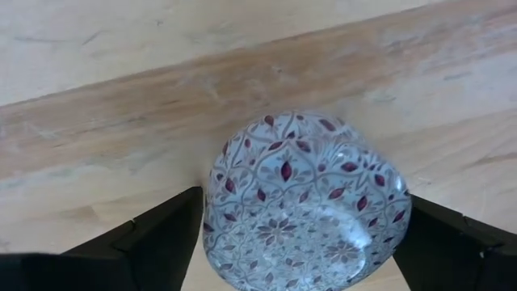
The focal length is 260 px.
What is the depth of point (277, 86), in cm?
9.9
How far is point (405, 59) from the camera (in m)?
0.097
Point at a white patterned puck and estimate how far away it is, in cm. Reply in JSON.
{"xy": [307, 203], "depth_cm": 6.8}
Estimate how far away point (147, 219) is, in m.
0.075
